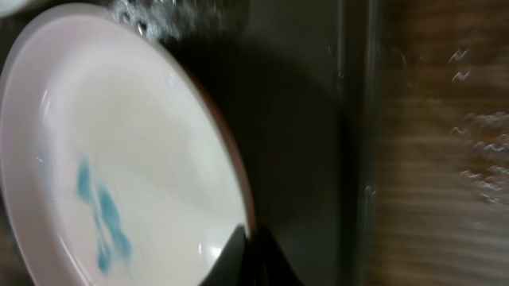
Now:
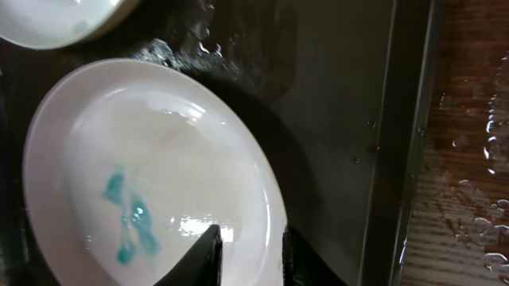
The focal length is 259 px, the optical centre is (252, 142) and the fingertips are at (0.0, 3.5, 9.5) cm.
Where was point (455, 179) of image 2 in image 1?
[423, 99]
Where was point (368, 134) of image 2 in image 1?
[331, 61]
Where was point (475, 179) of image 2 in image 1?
[443, 95]
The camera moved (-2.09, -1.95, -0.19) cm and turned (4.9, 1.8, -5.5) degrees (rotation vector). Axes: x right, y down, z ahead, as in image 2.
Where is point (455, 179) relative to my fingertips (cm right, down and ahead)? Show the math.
Same point in image 1: (423, 99)
Lens distortion: small
Corrected for the turn = (423, 99) rotated by (-4.9, -1.8, 5.5) degrees = (412, 138)
Shift in x = 412 − 455 = -43 px
Pixels from centre = 412 − 252 = 160 px
Depth = (focal length × move right − pixels from centre × move ahead) / shift = (259 × (-2.09) − 160 × (-0.19)) / (-43) = (-541.31 − (-30.4)) / (-43) = -510.91 / (-43) = 11.9 cm
Right of the camera ≈ 9.5 cm
Down from the camera ≈ 1.8 cm
From the fingertips = (right, down, depth) − fingertips = (9.5, 1.8, 11.9) − (0.0, 3.5, 9.5) = (9.5, -1.7, 2.4) cm
Between the fingers? no
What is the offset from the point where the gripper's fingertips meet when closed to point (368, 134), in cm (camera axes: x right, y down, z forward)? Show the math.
Same point in image 1: (331, 61)
Lens distortion: small
Corrected for the turn = (331, 61) rotated by (-4.9, -1.8, 5.5) degrees = (327, 93)
Shift in x = 327 − 368 = -41 px
Pixels from centre = 327 − 252 = 75 px
Depth = (focal length × move right − pixels from centre × move ahead) / shift = (259 × (-2.09) − 75 × (-0.19)) / (-41) = (-541.31 − (-14.25)) / (-41) = -527.06 / (-41) = 12.9 cm
Right of the camera = (x − centre x) × depth / focal length = (368 − 252) × 12.9 / 259 = 5.8 cm
Down from the camera = (y − centre y) × depth / focal length = (134 − 142) × 12.9 / 259 = -0.4 cm
From the fingertips = (right, down, depth) − fingertips = (5.8, -0.4, 12.9) − (0.0, 3.5, 9.5) = (5.8, -3.9, 3.4) cm
Between the fingers? no
